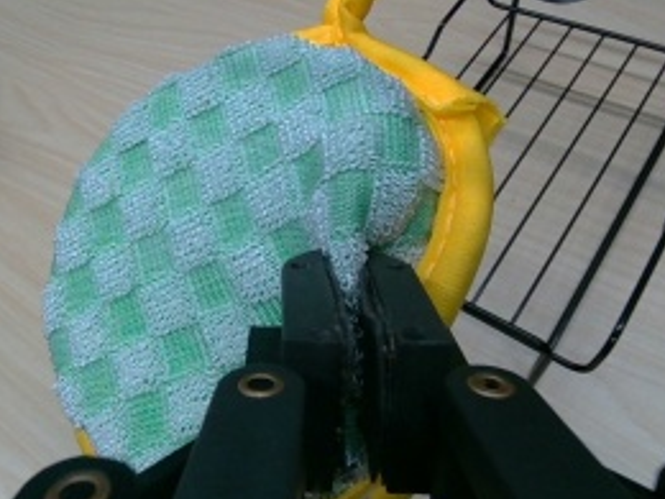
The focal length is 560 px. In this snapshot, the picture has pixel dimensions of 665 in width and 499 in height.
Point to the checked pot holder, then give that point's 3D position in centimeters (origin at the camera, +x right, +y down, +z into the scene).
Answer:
(244,226), at (-1.9, -0.5, 12.1)

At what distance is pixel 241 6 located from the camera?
17.09 inches

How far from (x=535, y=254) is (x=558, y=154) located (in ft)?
0.223

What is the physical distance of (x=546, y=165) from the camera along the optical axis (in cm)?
32.0

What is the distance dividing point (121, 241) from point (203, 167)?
31mm

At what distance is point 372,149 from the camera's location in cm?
10.8

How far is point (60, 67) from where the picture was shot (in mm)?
421

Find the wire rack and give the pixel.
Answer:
(610, 124)

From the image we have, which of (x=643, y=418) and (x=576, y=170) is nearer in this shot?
(x=643, y=418)

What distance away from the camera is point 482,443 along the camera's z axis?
6.1 cm

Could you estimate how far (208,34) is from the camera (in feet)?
1.377

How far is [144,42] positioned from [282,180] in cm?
36.5

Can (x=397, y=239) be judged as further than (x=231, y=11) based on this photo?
No

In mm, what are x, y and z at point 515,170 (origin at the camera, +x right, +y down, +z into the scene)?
(101, -44, 320)

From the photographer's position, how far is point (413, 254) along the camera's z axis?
0.394 feet

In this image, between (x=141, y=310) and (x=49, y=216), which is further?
(x=49, y=216)

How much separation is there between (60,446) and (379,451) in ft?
0.787

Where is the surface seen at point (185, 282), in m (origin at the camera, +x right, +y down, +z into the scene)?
(-0.034, 0.008, 0.125)

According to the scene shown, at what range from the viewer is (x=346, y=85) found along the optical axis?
0.118 m
